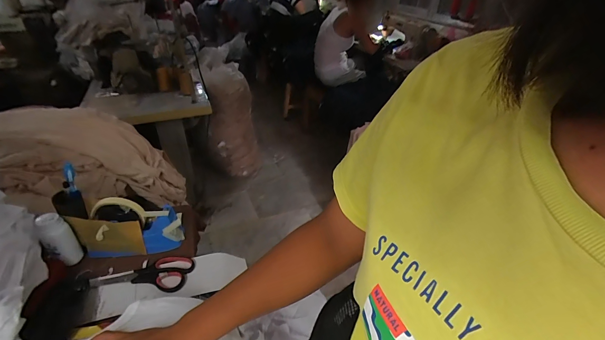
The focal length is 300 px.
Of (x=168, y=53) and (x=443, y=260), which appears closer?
(x=443, y=260)

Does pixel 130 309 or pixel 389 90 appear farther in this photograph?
pixel 389 90

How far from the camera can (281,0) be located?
2201mm

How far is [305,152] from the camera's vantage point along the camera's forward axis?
2.24 metres

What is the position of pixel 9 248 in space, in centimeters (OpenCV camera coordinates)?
(-42.5, 11.4, 43.3)

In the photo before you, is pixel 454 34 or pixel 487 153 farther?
pixel 454 34

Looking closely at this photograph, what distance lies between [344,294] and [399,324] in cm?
21.3

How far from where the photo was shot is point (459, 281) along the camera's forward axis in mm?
173

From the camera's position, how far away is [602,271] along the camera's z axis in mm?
120

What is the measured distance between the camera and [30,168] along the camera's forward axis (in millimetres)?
591

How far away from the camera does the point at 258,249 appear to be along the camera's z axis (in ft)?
5.05

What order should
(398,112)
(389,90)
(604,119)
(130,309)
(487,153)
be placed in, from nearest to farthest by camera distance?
(604,119) < (487,153) < (398,112) < (130,309) < (389,90)

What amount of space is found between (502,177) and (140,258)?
0.58 m

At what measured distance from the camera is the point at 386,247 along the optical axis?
0.717 ft

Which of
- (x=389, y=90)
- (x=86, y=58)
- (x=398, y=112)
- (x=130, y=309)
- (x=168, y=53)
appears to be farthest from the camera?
(x=389, y=90)

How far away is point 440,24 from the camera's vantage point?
2.19 metres

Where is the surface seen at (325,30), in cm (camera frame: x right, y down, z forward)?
(15.5, -92.4, 197.9)

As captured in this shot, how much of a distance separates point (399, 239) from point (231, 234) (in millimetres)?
1510

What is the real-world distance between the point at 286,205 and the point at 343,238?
1.47 m

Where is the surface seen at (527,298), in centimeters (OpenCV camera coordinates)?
(10.7, 6.1, 14.3)

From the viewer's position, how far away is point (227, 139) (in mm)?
1783

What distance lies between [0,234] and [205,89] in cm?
115.1

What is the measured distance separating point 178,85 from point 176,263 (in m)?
1.08
